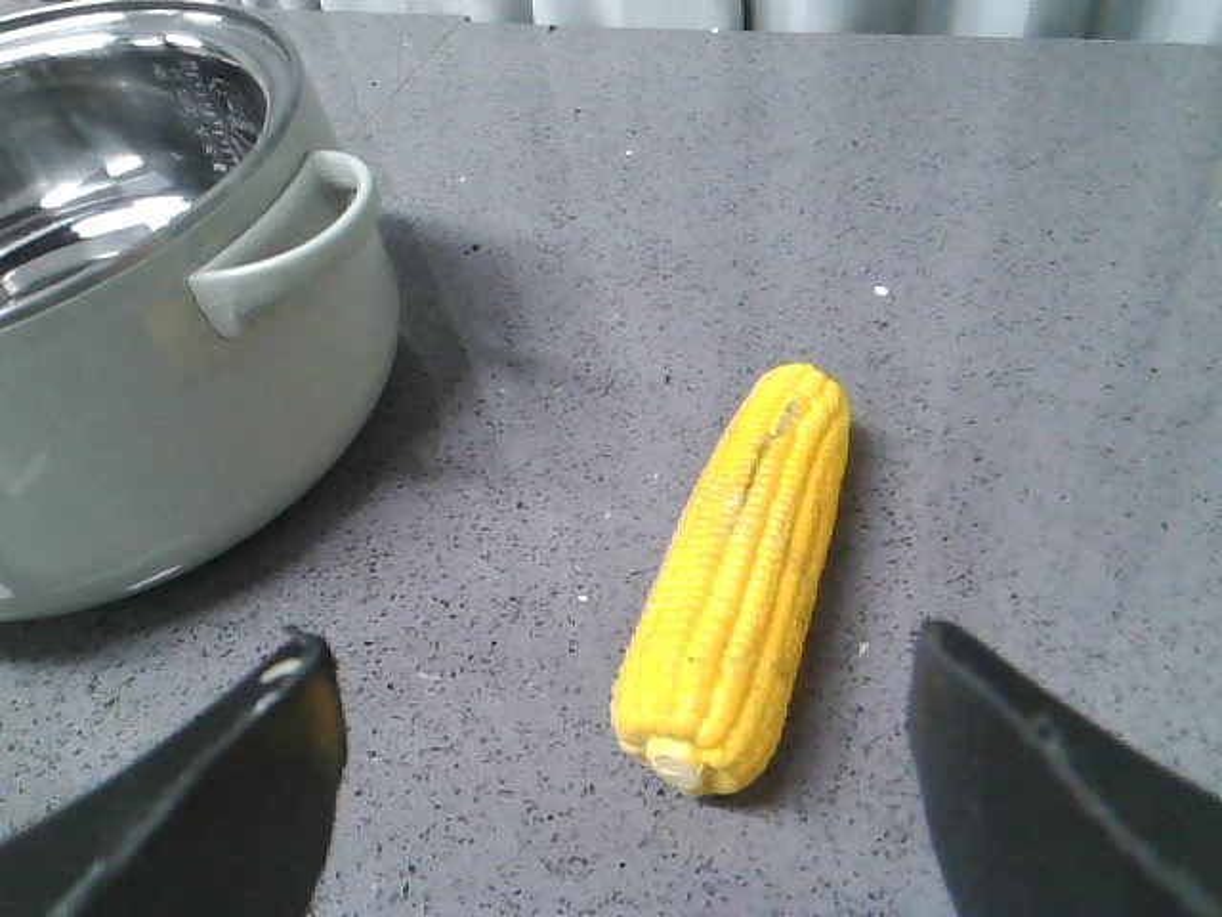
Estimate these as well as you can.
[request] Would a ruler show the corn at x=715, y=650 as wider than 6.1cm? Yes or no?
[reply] No
